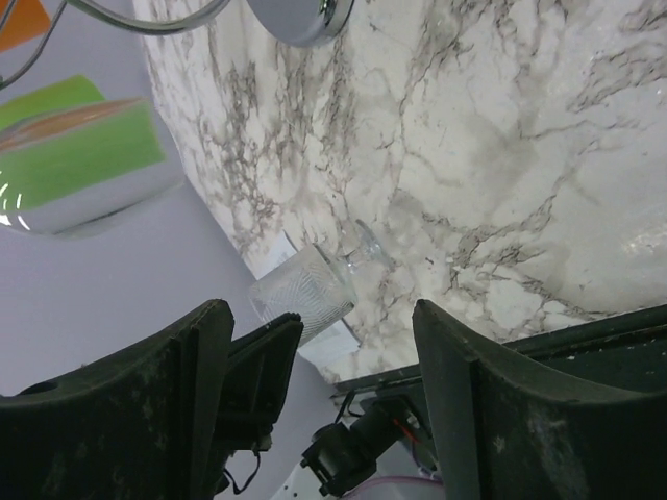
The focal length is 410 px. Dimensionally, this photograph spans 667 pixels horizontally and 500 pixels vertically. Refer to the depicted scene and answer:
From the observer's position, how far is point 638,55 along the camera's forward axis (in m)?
0.18

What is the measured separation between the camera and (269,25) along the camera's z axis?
348 millimetres

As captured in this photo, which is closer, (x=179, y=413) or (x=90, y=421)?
(x=90, y=421)

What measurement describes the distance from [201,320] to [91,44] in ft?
2.58

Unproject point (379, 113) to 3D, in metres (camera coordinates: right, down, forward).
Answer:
(0.035, -0.112, 0.326)

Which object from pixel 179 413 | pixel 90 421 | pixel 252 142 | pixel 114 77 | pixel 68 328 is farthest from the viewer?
pixel 68 328

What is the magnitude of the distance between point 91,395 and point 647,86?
23.2 centimetres

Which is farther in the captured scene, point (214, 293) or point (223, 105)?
point (214, 293)

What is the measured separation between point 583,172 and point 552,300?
10.0cm

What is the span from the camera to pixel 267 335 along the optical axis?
0.31 meters

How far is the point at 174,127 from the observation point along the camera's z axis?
2.750 feet

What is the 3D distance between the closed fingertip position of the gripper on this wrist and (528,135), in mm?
170

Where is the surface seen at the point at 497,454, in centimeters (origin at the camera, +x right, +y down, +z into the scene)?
(2.7, 3.4, 6.8)

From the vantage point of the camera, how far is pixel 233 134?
0.60 m

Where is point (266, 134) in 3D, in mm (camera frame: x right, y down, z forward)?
(-88, -148, 510)

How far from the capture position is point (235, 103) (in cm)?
53.8

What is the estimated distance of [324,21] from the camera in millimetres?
303

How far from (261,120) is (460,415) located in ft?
1.56

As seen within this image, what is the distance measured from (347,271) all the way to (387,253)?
0.305 ft

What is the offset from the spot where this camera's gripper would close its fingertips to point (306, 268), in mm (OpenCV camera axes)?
(-18, -7, 175)

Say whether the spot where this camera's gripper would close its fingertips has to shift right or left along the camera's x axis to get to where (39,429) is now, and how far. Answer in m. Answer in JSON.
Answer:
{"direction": "left", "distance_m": 0.033}

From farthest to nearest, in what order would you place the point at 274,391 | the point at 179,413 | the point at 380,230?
the point at 380,230 > the point at 274,391 > the point at 179,413

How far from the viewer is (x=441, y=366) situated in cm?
10.3

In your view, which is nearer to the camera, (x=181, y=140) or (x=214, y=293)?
(x=181, y=140)

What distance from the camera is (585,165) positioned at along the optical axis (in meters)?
0.22

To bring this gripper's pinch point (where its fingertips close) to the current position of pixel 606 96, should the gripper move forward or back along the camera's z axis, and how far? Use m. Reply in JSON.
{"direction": "forward", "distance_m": 0.044}

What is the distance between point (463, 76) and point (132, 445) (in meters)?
0.26
